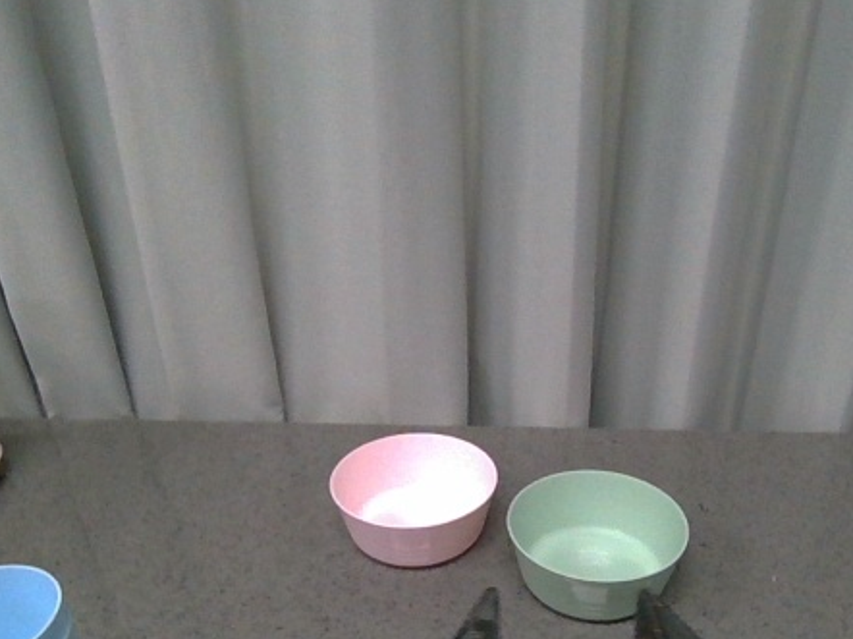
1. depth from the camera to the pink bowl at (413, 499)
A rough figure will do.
The camera is 61cm from the pink bowl at (413, 499).
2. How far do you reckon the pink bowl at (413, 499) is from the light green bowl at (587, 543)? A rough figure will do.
Looks like 14cm.
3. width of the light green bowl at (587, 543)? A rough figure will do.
Around 11cm, I'd say.
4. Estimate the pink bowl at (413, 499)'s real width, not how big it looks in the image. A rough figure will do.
Probably around 11cm.
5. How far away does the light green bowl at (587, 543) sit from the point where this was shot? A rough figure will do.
It's 56cm away.
